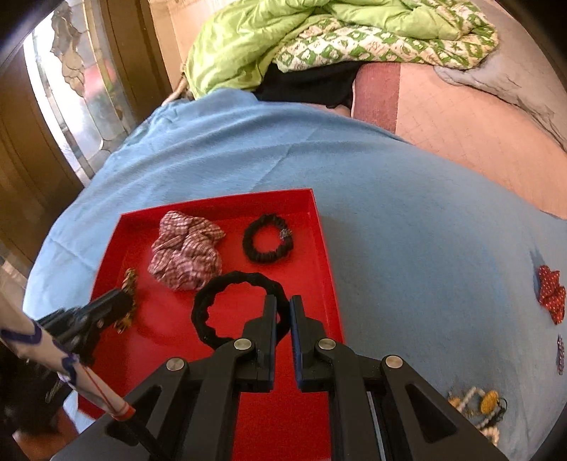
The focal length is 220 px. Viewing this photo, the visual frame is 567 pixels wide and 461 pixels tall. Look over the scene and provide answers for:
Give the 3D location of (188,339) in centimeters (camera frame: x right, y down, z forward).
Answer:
(-8.1, 8.4, 16.8)

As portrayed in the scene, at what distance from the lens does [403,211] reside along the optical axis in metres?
0.24

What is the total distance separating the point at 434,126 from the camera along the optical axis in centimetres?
31.3

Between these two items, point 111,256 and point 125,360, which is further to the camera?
point 111,256

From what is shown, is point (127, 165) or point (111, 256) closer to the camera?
point (111, 256)

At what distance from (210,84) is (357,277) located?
0.55m

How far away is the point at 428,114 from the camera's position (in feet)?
1.00

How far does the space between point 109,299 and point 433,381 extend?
0.28 m

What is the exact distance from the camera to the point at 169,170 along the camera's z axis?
0.30m

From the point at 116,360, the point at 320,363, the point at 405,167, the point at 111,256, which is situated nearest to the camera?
the point at 320,363

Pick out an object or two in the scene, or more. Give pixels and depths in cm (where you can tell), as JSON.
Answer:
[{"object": "small black hair tie", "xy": [268, 243]}, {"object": "blue bed cover", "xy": [408, 231], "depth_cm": 22.2}, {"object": "red polka-dot bow", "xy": [551, 296]}, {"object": "red tray", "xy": [316, 228], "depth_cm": 20.4}, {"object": "plaid scrunchie", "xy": [186, 250], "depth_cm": 18.4}, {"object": "black ruffled hair tie", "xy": [213, 294]}]

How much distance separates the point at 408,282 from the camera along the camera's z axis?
0.614ft

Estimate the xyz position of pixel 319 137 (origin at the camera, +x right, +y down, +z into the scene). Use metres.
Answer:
(0.071, -0.188, 0.346)

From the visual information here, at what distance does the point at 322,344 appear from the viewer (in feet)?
0.24

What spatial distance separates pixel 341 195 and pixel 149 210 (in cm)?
23.7

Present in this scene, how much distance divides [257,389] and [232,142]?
0.37 metres

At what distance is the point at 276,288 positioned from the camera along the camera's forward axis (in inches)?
5.05

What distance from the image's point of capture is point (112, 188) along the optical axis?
12.10 inches
